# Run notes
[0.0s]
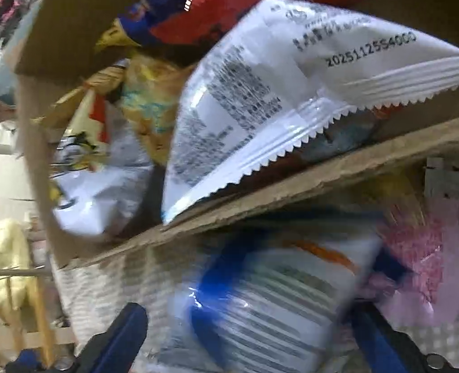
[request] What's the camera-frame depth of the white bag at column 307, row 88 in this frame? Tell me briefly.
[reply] It's roughly 2.8 inches from the lens.
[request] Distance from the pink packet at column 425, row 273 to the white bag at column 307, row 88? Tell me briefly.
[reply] Straight line: 3.5 inches.
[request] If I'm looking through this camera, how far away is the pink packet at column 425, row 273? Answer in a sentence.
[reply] The pink packet at column 425, row 273 sits about 3.6 inches away.
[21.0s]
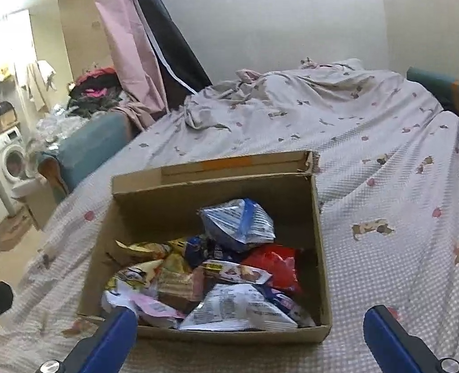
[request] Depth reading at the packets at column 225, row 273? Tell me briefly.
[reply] Maybe 11.5 inches.
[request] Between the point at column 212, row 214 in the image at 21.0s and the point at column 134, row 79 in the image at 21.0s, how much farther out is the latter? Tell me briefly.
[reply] Around 29.0 inches deeper.
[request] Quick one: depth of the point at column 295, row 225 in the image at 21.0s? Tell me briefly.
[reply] About 15.2 inches.
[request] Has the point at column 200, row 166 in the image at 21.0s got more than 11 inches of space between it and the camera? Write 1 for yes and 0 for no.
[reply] 1
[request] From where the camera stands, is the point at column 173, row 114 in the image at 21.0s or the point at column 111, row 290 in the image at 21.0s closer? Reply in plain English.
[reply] Looks like the point at column 111, row 290 in the image at 21.0s.
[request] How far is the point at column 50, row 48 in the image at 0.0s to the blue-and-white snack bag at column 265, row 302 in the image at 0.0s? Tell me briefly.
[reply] Estimated: 9.5 inches.
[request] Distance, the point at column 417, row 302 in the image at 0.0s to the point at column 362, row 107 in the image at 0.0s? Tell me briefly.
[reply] approx 3.4 inches
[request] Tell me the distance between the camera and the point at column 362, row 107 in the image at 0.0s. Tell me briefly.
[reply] Around 2.8 inches.
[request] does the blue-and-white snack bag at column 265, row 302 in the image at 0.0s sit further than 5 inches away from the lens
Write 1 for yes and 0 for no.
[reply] 0
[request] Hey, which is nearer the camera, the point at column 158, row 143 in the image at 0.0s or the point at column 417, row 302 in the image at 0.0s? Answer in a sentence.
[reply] The point at column 417, row 302 in the image at 0.0s is in front.
